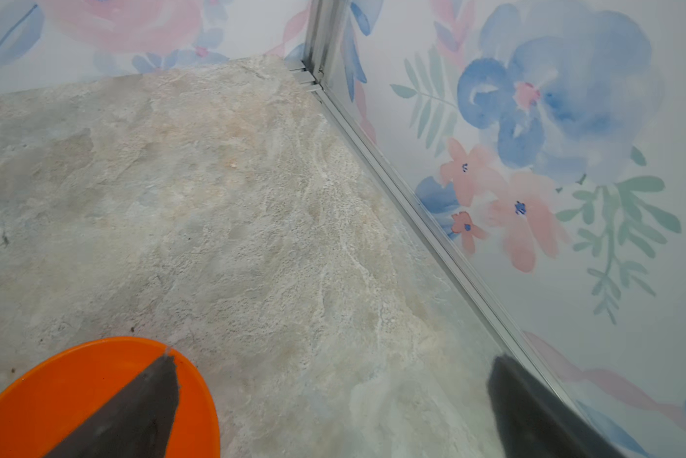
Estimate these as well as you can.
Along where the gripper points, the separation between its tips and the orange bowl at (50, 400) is 4.2 cm.
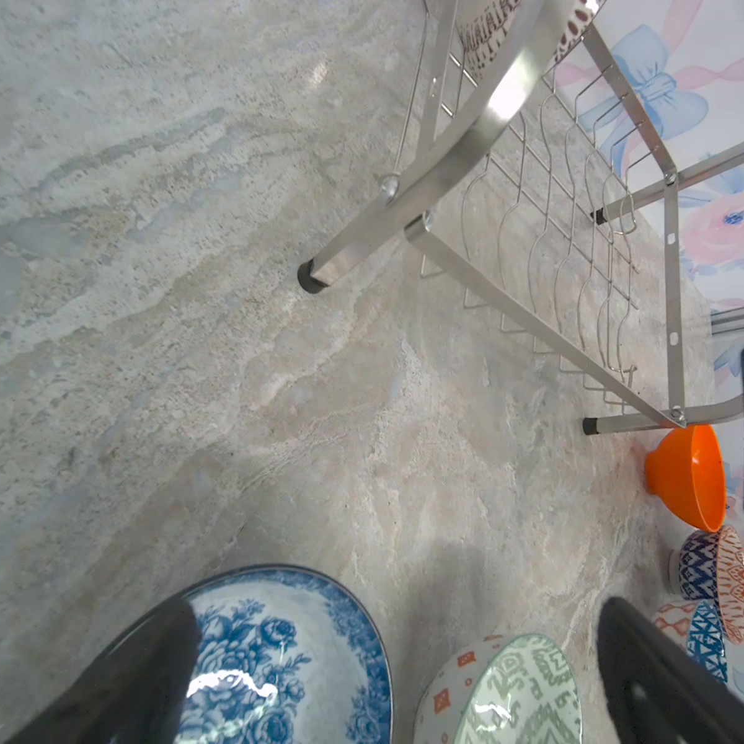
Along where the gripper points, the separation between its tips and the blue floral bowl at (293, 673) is 4.7 cm.
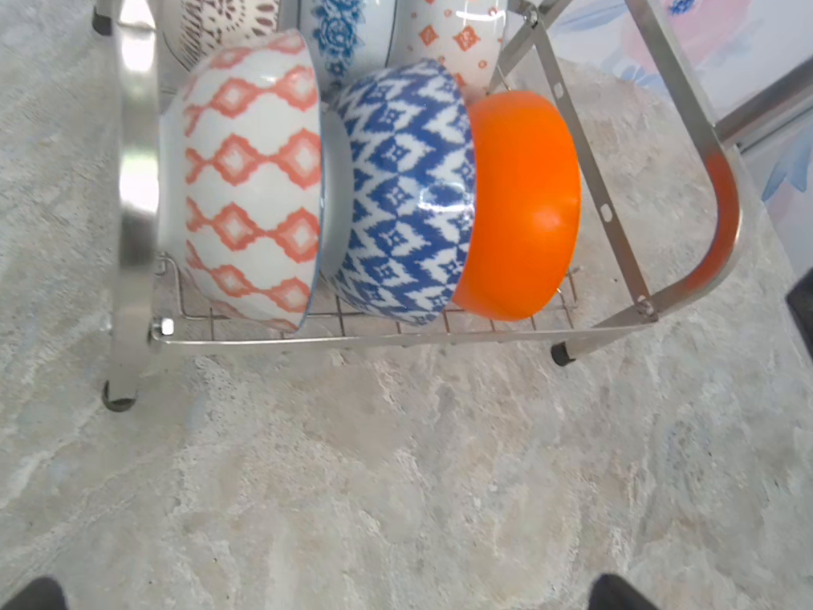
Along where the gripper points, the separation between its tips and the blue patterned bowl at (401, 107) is 15.6 cm.
